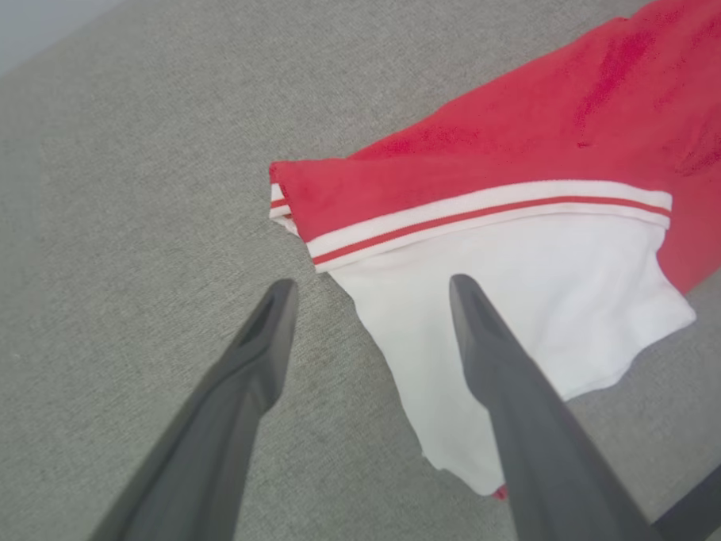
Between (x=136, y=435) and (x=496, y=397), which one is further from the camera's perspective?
(x=136, y=435)

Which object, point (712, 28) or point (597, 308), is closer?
point (597, 308)

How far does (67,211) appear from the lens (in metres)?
0.255

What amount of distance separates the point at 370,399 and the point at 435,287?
0.063 meters

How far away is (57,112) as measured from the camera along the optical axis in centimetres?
29.1

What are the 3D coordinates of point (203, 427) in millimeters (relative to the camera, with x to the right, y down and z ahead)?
(-27, 27, 70)

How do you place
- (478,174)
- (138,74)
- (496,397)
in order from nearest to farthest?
(496,397) → (478,174) → (138,74)

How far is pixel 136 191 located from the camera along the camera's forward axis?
9.74 inches

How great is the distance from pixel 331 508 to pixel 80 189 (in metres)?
0.243

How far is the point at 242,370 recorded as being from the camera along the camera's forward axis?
8.1 centimetres

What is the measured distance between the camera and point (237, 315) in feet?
0.696

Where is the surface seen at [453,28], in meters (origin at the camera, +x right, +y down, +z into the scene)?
(0.059, -0.156, 0.240)

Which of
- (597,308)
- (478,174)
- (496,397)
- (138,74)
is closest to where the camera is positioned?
(496,397)

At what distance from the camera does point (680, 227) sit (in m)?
0.174

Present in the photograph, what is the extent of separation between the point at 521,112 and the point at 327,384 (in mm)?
179

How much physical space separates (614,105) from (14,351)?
364 mm

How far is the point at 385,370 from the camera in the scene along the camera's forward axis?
0.638 feet

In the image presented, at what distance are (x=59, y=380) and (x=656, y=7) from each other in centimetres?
40.3

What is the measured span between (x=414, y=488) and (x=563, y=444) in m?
0.145

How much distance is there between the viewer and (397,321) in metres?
0.188

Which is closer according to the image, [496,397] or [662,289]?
[496,397]

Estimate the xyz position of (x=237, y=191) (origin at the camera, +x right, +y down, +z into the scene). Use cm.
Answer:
(-7.1, -4.6, 23.3)

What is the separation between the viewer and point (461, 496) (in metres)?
0.180
